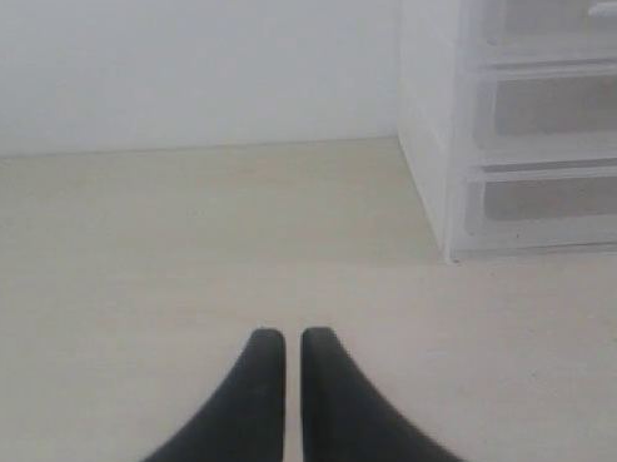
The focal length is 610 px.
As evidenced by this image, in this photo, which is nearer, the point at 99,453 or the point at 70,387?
the point at 99,453

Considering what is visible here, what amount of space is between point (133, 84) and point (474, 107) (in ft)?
1.226

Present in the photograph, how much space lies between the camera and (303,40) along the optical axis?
61.6 cm

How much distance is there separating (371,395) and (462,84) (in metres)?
0.350

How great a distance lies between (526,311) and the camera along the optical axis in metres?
0.419

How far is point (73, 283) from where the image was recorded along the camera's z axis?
0.469 m

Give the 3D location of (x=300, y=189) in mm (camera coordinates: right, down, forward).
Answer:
(-7, -39, 583)

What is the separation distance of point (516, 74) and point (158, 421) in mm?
306

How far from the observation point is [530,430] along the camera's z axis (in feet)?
1.097

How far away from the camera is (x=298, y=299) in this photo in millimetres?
439

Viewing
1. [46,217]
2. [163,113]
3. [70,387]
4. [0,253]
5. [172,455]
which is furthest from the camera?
[163,113]

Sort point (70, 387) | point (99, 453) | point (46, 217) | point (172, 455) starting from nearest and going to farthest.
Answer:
point (172, 455) < point (99, 453) < point (70, 387) < point (46, 217)

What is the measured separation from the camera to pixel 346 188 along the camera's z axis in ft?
1.907

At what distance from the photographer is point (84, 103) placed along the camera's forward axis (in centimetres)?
64.6

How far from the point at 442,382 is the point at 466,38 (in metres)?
0.213

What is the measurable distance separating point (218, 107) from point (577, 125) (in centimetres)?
36.1

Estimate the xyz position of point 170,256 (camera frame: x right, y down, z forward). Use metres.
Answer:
(-0.111, 0.020, 0.495)

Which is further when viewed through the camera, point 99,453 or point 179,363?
point 179,363

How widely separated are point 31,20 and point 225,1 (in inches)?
7.52

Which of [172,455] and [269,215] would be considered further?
[269,215]

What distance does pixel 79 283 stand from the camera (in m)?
0.468

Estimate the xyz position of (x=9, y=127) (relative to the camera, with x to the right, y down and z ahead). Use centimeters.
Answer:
(-32.1, -11.1, 65.8)

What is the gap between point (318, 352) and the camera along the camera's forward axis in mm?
105
